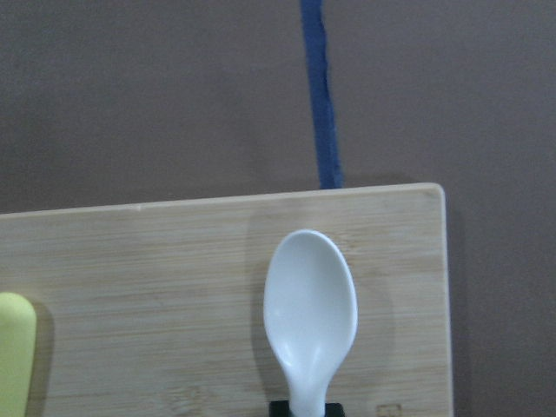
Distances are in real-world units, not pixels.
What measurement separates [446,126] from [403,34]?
0.143ft

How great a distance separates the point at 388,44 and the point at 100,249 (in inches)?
5.72

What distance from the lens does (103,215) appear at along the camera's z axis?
15.6 cm

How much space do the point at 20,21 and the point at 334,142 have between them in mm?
144

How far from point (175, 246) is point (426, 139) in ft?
0.373

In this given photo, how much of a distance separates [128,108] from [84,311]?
8.5cm

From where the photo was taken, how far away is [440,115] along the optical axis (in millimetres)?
173

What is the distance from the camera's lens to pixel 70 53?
0.173m

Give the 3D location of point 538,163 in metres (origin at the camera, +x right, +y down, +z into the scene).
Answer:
(0.112, -0.020, 0.173)

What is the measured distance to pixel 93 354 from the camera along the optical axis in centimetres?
15.7

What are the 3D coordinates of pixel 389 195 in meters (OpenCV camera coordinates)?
(0.043, -0.006, 0.158)

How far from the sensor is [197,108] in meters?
0.173

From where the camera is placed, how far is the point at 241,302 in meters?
0.158

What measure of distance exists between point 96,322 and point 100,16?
0.127 m

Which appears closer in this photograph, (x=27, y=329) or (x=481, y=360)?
(x=27, y=329)

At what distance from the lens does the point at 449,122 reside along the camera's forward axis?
6.82 inches

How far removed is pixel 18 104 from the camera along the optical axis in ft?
0.568

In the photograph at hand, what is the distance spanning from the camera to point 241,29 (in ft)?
0.565

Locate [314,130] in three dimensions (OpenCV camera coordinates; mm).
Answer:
(15, -34, 173)

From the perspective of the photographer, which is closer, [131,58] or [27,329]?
[27,329]
